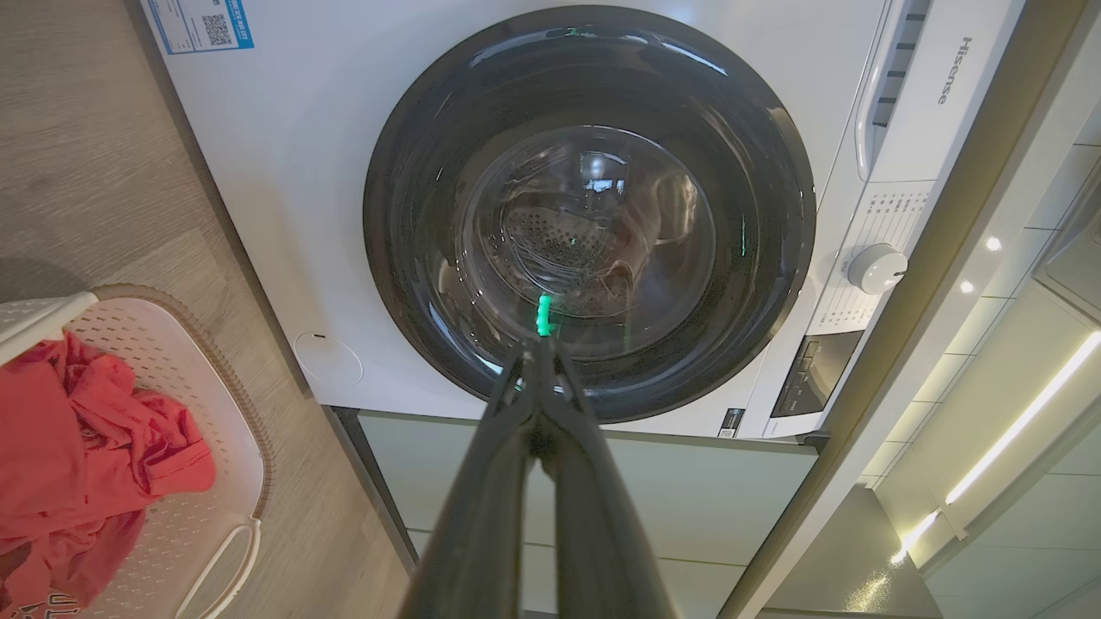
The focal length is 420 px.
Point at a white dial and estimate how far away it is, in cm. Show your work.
Pixel: (876, 268)
Endpoints: (862, 290), (891, 246)
Span in the image = √((891 − 862)² + (290 − 246)²) = 53 px
Real span ≈ 5.3 cm
Depth = focal length × real span / span in the image = 420 × 5.3 / 53 = 42.0 cm
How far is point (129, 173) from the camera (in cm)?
42.8
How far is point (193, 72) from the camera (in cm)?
42.9
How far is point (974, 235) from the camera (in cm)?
38.9
